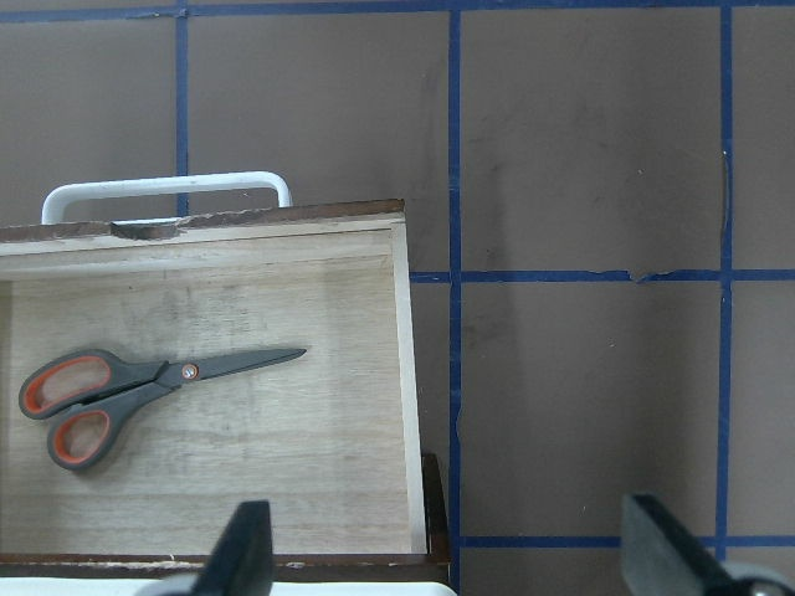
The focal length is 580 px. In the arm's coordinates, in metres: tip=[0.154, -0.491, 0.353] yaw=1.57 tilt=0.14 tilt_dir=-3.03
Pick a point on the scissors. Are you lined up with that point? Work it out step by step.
Scissors: at (92, 388)
Going straight down, the gripper lands at: (424, 377)
Offset right in the picture ≈ -0.227 m
Offset up in the picture ≈ 0.011 m
Picture right, in the arm's axes = (cos(yaw), sin(yaw)) = (cos(1.57), sin(1.57)) = (0.001, 1.000)
Picture up, in the arm's axes = (-sin(yaw), cos(yaw)) = (-1.000, 0.001)
Move = offset right × picture right + offset up × picture up = -0.227 × (0.001, 1.000) + 0.011 × (-1.000, 0.001) = (-0.011, -0.227) m
Target = tip + move = (0.154, -0.491) + (-0.011, -0.227) = (0.143, -0.718) m
Distance to move = √((-0.011)² + (-0.227)²) = 0.227 m
Lined up (within 0.02 m)? 0.227 ≥ 0.02, so no
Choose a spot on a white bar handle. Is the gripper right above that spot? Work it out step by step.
White bar handle: at (65, 195)
Going straight down, the gripper lands at: (424, 377)
Offset right in the picture ≈ -0.235 m
Offset up in the picture ≈ 0.140 m
Picture right, in the arm's axes = (cos(yaw), sin(yaw)) = (cos(1.57), sin(1.57)) = (0.001, 1.000)
Picture up, in the arm's axes = (-sin(yaw), cos(yaw)) = (-1.000, 0.001)
Move = offset right × picture right + offset up × picture up = -0.235 × (0.001, 1.000) + 0.140 × (-1.000, 0.001) = (-0.140, -0.235) m
Target = tip + move = (0.154, -0.491) + (-0.140, -0.235) = (0.014, -0.726) m
Distance to move = √((-0.140)² + (-0.235)²) = 0.274 m
Lined up (within 0.02 m)? 0.274 ≥ 0.02, so no
